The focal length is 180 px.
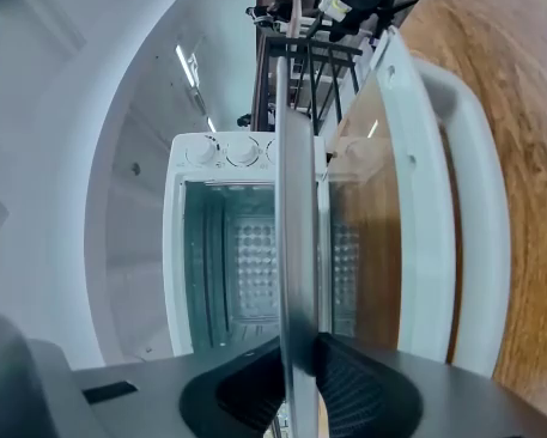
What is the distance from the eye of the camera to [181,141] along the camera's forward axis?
0.281m

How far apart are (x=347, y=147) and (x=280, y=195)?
0.707ft

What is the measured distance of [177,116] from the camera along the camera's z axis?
161.09 inches

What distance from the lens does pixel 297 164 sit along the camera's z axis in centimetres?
9.5

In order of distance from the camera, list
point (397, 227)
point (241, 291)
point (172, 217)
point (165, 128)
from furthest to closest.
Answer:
1. point (165, 128)
2. point (241, 291)
3. point (172, 217)
4. point (397, 227)

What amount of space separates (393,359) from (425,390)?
23 mm

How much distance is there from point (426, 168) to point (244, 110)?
571.5 cm

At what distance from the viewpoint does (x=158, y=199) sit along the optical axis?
12.004ft

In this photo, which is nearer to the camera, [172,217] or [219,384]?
[219,384]

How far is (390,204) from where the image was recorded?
0.493 feet

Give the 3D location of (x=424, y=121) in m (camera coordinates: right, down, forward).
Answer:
(0.061, -0.044, 0.057)

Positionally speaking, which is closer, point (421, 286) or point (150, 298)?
point (421, 286)

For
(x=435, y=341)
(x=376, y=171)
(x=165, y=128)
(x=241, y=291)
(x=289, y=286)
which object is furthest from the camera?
(x=165, y=128)

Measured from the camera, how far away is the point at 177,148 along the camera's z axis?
0.916 feet

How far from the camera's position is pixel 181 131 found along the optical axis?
14.247ft

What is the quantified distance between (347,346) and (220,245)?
419mm

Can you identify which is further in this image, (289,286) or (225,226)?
(225,226)

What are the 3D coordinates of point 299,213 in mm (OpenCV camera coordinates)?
(13, -3, 91)

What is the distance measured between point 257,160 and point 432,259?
0.269 m

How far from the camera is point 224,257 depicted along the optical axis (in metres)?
0.468

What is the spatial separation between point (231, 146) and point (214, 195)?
0.351 ft

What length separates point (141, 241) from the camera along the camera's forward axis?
309.0 cm

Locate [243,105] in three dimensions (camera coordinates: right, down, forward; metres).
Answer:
(-0.903, -3.133, 4.752)
